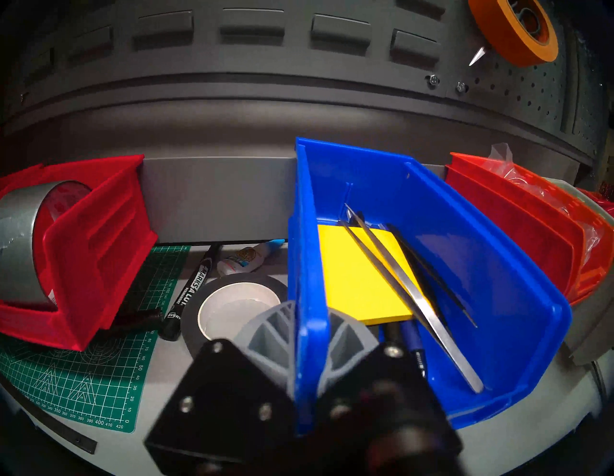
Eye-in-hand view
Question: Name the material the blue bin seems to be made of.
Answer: Plastic

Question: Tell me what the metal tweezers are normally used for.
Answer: Gripping small items

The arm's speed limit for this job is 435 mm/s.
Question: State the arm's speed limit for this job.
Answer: The arm's speed limit is 435 mm/s.

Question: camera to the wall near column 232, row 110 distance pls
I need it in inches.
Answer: ~10.4 in

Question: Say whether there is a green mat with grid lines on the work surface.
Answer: Yes, a green mat with grid lines is on the work surface.

